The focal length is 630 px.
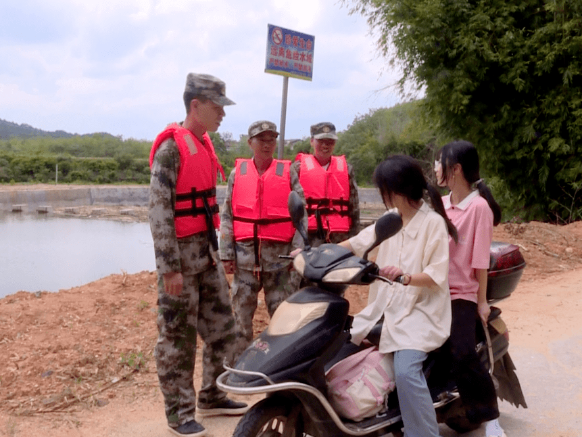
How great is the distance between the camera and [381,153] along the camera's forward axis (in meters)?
40.0

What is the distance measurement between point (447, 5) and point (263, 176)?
36.3 ft

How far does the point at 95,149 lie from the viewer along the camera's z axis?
163ft

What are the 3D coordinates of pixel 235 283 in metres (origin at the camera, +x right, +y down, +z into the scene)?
(-0.41, 0.48, 4.65)

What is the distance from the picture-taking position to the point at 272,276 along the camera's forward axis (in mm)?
4589

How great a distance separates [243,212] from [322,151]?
3.78 feet

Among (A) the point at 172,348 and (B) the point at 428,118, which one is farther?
(B) the point at 428,118

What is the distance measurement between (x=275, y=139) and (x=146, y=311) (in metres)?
2.44

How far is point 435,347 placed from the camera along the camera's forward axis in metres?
2.87

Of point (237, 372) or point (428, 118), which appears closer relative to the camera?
point (237, 372)

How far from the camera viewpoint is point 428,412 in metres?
2.79

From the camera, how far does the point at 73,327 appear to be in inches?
221

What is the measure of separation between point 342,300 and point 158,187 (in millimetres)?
1382

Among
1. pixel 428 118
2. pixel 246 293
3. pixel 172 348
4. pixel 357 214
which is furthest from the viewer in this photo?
pixel 428 118

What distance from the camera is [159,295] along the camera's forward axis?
3616 millimetres

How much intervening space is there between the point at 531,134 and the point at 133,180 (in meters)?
25.2

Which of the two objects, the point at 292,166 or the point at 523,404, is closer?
the point at 523,404

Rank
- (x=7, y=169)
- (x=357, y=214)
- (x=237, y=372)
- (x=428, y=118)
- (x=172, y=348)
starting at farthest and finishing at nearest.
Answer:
(x=7, y=169)
(x=428, y=118)
(x=357, y=214)
(x=172, y=348)
(x=237, y=372)

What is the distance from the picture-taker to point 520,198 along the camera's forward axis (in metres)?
15.3

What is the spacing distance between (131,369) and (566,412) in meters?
3.13

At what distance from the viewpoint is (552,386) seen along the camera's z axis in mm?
4412

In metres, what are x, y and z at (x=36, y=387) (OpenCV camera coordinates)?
(-1.79, 1.19, 4.49)

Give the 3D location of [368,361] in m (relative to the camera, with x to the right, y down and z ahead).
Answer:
(0.36, 0.67, 2.90)
